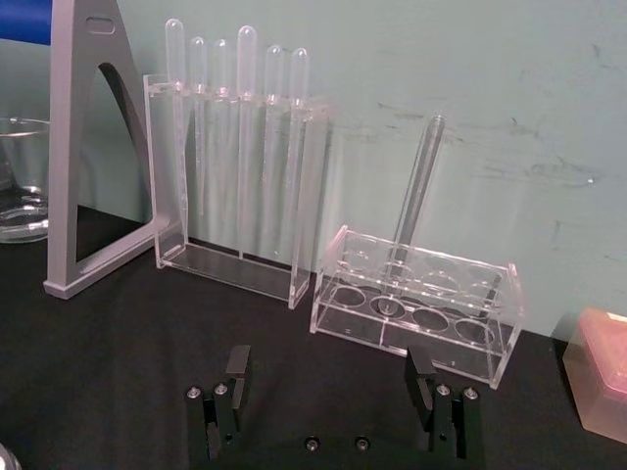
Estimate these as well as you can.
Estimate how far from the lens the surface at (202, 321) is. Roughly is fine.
Estimated at 333 millimeters.
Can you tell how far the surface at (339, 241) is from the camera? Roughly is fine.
That's 356 millimeters.
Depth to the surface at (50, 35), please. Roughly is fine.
Roughly 303 millimeters.
